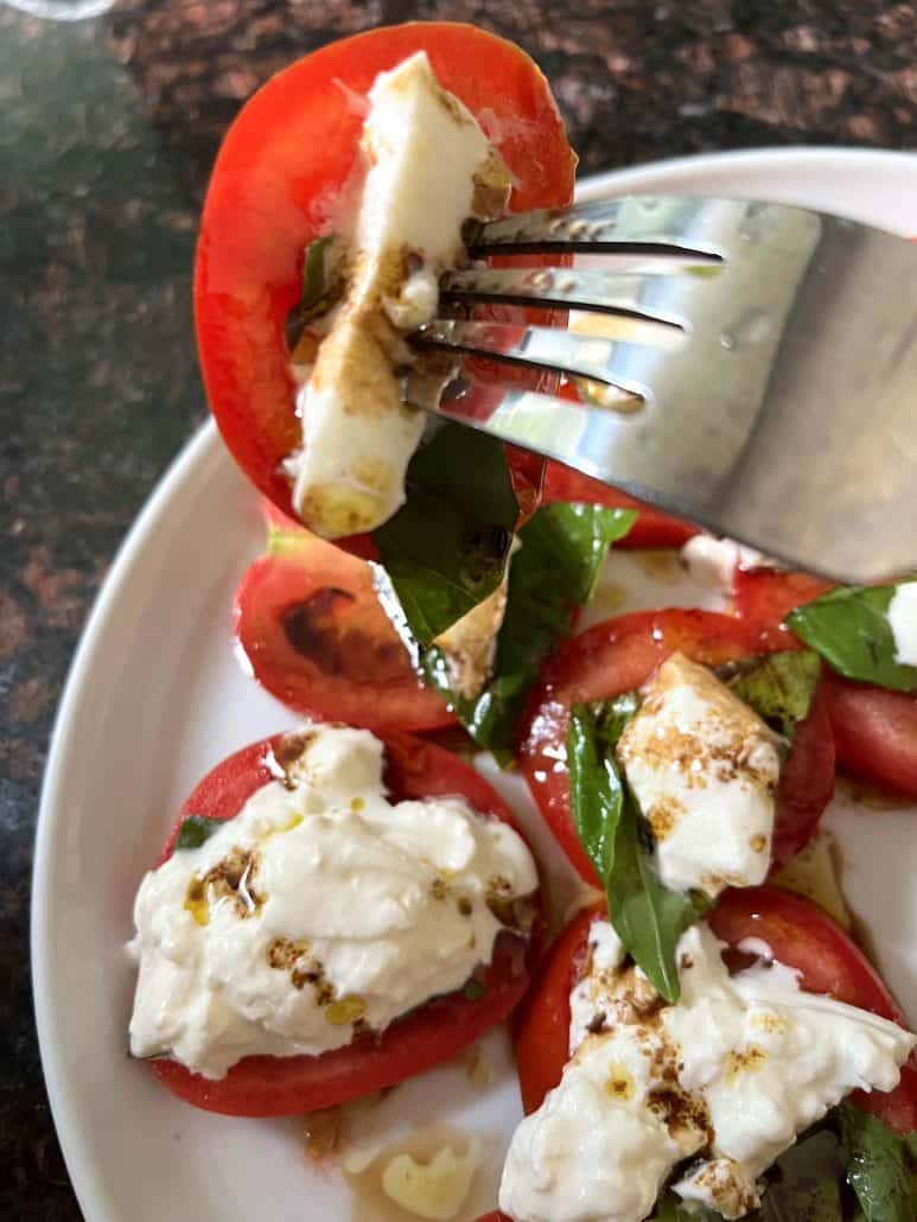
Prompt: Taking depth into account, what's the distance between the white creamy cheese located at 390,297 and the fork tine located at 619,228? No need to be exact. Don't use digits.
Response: three centimetres

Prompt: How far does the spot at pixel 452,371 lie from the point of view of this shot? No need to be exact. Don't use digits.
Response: nineteen centimetres

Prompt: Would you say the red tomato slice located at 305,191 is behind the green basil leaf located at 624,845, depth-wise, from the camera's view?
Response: nope

